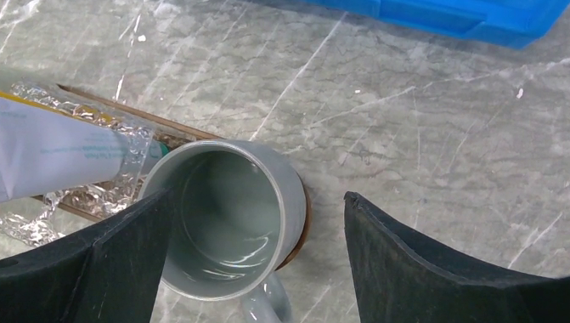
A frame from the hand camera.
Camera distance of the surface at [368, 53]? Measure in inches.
The surface at [368, 53] sits about 12.4 in away.
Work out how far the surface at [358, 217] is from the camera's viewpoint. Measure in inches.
That's 4.9 in.
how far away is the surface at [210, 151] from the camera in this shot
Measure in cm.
I'd estimate 24.1 cm.
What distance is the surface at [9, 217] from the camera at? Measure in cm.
Estimated at 22.6 cm.
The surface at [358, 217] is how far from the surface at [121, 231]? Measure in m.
0.073 m
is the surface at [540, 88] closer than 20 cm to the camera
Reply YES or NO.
NO
